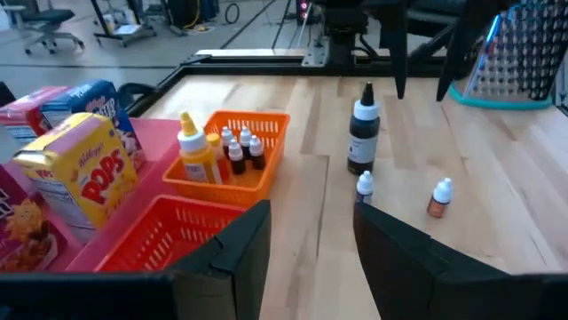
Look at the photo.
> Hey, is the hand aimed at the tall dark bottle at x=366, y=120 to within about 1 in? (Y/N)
N
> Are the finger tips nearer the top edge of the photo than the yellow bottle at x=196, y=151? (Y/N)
N
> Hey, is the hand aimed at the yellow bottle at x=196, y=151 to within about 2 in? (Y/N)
N
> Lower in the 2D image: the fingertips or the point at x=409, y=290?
The point at x=409, y=290
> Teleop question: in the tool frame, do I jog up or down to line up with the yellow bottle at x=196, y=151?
Down
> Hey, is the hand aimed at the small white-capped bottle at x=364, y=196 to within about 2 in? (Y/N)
N
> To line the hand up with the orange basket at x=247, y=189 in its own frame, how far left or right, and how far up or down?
Left: 5.0 cm; down: 6.7 cm
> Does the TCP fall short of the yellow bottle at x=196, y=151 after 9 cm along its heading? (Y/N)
Y
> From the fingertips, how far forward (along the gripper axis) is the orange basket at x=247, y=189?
16.3 cm
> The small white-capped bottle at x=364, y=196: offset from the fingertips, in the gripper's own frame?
Right: 7.5 cm; down: 8.7 cm; forward: 19.0 cm
